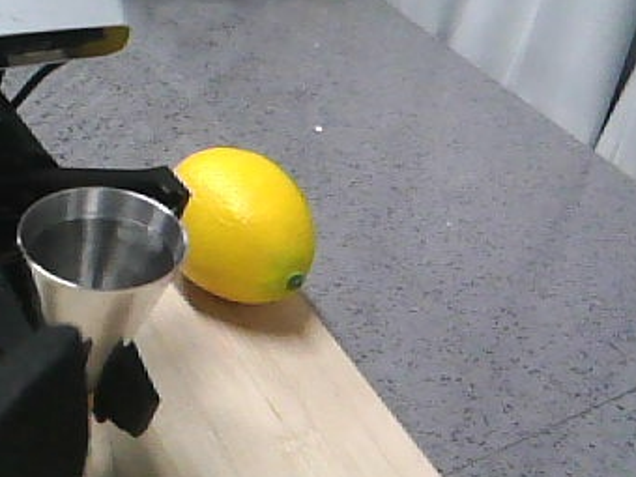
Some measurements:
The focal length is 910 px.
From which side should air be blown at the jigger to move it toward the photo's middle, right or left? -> Left.
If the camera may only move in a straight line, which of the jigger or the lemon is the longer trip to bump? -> The lemon.
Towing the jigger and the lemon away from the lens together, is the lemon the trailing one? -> No.
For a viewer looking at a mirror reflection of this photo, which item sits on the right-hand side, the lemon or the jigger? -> The jigger.
